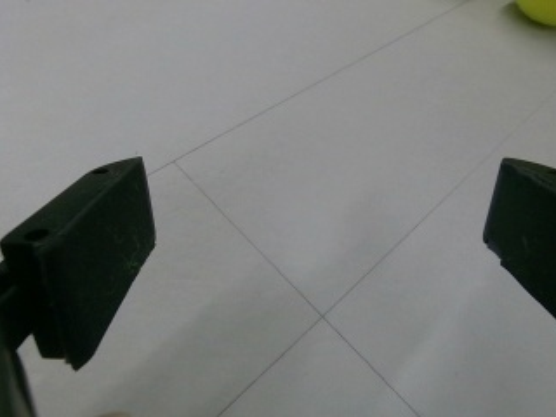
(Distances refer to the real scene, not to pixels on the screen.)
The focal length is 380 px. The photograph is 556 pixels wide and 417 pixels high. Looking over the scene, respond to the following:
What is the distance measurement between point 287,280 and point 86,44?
179mm

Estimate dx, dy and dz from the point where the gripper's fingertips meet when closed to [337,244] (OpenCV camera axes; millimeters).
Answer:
(9, 12, 37)

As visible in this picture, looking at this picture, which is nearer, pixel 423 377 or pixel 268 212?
pixel 423 377

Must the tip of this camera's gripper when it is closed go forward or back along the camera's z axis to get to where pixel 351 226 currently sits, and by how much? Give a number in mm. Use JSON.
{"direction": "forward", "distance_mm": 42}

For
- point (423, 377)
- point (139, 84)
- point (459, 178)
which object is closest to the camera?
point (423, 377)

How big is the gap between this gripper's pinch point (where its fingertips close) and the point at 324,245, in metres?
0.04

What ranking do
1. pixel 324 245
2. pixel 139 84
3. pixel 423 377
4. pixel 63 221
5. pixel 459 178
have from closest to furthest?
pixel 63 221, pixel 423 377, pixel 324 245, pixel 459 178, pixel 139 84

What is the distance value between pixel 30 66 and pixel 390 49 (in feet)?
0.66

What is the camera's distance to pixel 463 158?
0.18 m

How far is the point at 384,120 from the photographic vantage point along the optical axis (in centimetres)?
19.1

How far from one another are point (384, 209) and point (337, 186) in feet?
0.07

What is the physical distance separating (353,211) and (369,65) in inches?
4.17

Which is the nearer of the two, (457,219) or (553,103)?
(457,219)

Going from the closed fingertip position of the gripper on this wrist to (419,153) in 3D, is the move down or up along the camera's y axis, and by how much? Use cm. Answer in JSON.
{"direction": "up", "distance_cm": 2.8}

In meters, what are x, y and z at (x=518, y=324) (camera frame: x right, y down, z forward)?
(0.088, 0.042, 0.133)

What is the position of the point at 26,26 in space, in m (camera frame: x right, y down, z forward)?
(-0.143, -0.104, 0.221)

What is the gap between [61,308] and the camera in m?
0.06

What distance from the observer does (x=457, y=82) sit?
21.5 cm

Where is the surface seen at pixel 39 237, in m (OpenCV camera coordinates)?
(-0.040, 0.005, 0.065)

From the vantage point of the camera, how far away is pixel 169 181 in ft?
0.53

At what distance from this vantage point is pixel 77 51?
0.692 ft

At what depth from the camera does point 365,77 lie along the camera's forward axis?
210 mm

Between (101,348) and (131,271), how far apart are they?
0.167 feet

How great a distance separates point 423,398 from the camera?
0.12 m

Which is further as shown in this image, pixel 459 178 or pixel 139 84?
pixel 139 84

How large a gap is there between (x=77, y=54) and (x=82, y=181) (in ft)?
0.54

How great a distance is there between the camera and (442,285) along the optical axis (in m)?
0.14
